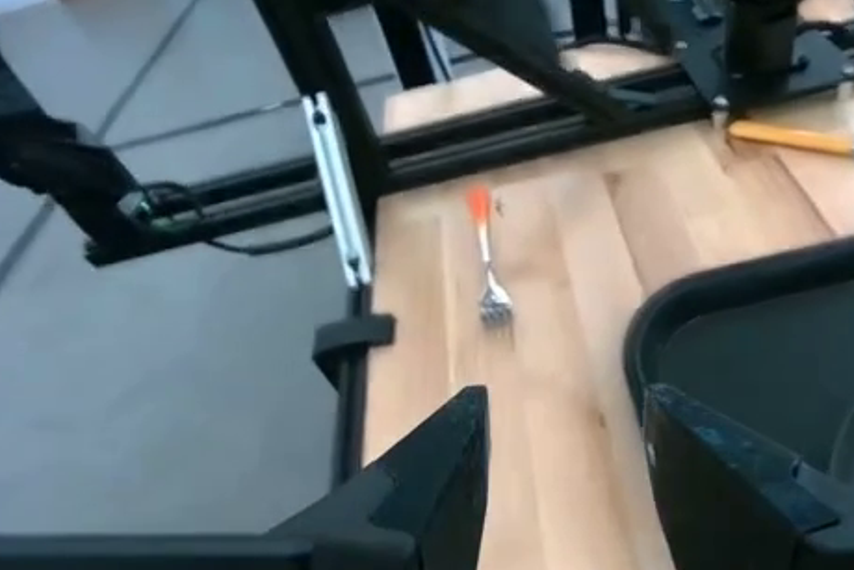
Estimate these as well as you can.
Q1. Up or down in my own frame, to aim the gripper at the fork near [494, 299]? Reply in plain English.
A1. Move down.

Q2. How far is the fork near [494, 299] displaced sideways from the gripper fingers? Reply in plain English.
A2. 2.7 centimetres left or so.

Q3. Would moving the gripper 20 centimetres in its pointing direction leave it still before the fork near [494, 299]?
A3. yep

